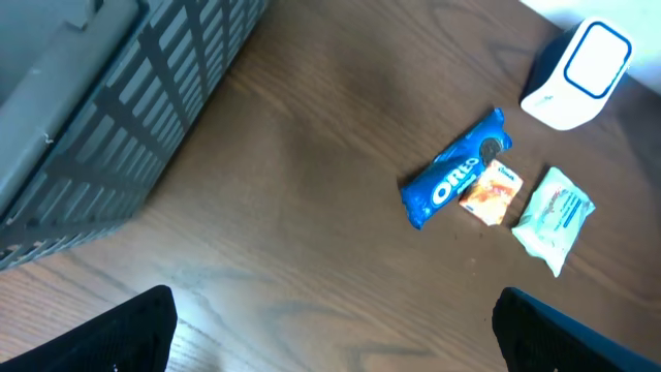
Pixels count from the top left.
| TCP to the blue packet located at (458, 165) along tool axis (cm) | 31.1 |
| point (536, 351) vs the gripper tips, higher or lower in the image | lower |
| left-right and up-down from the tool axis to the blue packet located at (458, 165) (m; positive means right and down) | (+0.154, +0.086) |
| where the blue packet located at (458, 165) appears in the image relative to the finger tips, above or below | above |
